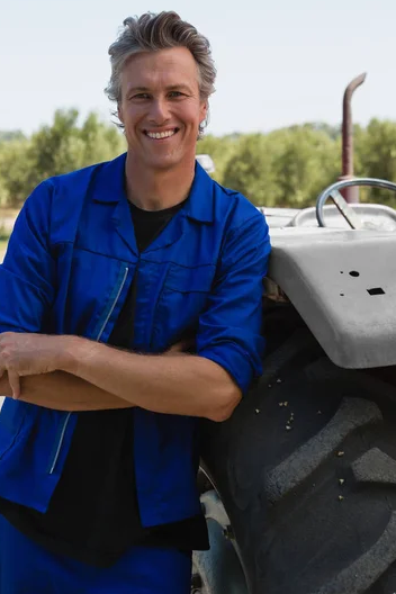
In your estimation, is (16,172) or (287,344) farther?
(16,172)

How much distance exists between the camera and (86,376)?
1.44m

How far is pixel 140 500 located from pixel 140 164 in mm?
692

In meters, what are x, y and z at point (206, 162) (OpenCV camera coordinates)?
(0.03, -0.56, 3.29)

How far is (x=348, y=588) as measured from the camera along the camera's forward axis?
1.19 m

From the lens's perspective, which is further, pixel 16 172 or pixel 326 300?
pixel 16 172

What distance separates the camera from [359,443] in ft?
4.23

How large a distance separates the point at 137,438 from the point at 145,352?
17cm

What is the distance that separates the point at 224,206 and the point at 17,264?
1.46ft

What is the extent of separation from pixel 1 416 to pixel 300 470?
29.6 inches

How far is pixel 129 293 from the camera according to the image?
1.60 meters

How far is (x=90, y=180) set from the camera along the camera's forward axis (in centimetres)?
172

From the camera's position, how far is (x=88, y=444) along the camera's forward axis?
161 cm

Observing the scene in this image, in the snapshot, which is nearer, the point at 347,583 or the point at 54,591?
the point at 347,583

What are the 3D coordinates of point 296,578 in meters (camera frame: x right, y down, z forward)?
(0.15, 0.44, 1.25)

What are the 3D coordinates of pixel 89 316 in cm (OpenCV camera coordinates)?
(-22, 4, 161)

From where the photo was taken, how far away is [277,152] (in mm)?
21751

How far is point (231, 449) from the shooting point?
1492 mm

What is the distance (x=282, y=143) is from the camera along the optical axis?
21840 mm

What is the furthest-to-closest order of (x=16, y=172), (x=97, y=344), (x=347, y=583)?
(x=16, y=172) > (x=97, y=344) > (x=347, y=583)

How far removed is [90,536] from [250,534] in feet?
1.32

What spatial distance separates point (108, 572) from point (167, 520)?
165 mm

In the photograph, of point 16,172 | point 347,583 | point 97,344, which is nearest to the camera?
point 347,583
